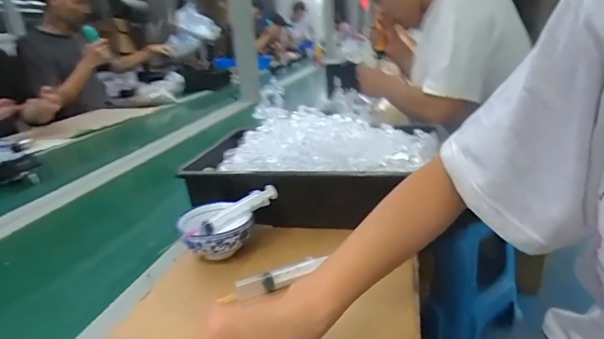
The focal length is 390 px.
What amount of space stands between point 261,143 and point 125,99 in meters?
1.518

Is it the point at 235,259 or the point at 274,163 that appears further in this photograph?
the point at 274,163

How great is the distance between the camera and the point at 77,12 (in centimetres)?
220.4

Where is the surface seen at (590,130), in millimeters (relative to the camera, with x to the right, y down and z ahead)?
(201, -27, 272)

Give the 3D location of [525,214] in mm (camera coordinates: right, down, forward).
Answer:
(183, 37, 321)

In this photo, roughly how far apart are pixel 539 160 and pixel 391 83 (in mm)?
1055

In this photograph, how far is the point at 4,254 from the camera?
589 millimetres

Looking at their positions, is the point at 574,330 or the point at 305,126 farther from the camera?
the point at 305,126

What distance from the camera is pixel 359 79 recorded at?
1.286m

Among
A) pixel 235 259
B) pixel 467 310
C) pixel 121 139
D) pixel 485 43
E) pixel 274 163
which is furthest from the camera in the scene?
pixel 121 139

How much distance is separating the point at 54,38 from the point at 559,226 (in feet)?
8.600

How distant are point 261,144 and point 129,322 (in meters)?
0.309

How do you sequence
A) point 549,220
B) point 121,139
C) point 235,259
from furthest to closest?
point 121,139, point 235,259, point 549,220

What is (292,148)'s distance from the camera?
1.868ft

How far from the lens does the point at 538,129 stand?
0.975 ft

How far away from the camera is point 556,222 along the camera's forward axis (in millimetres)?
310

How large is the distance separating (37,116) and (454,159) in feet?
5.637

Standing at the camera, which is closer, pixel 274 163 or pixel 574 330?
pixel 574 330

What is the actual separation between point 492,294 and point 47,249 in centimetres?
115.3

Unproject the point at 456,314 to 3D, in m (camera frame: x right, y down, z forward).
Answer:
(0.443, 0.418, 1.123)

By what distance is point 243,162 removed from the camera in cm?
61.3

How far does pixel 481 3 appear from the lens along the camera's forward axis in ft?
2.752

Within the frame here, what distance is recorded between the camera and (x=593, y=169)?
27.9cm
